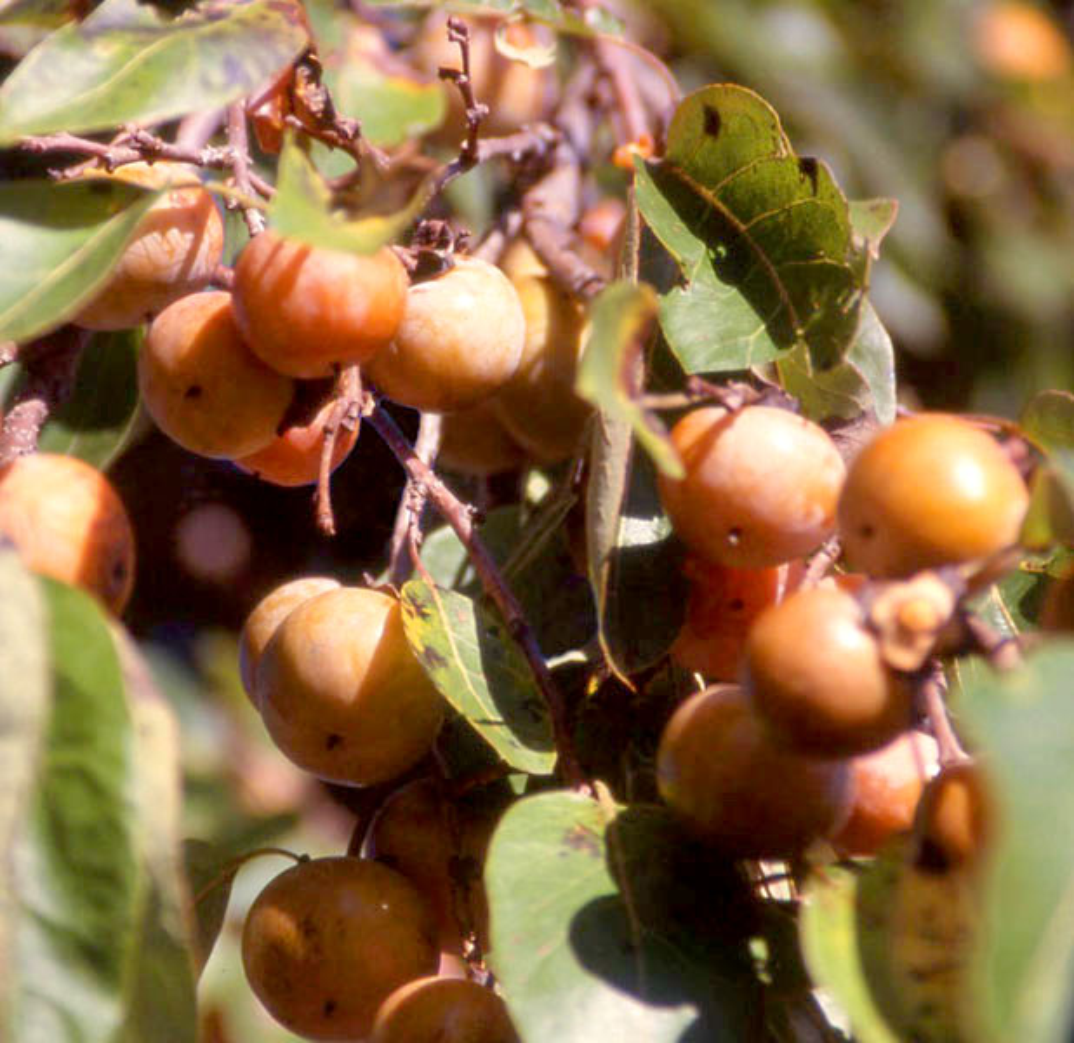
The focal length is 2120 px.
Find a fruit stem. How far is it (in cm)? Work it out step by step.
Location: (489, 583)
Endpoints: (371, 395), (586, 788)
Apparent span = sqrt((586 - 371)**2 + (788 - 395)**2) = 448 px
Physical span ~ 7.6 cm
Depth = focal length * physical span / apparent span = 2120 * 7.6 / 448 = 36.0 cm
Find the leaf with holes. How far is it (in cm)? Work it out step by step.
Location: (751, 240)
Endpoints: (699, 91), (810, 365)
Apparent span = sqrt((810 - 699)**2 + (365 - 91)**2) = 296 px
Physical span ~ 5.3 cm
Depth = focal length * physical span / apparent span = 2120 * 5.3 / 296 = 38.0 cm
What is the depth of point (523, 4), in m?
0.396
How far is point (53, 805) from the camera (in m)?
0.288
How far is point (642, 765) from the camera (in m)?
0.369
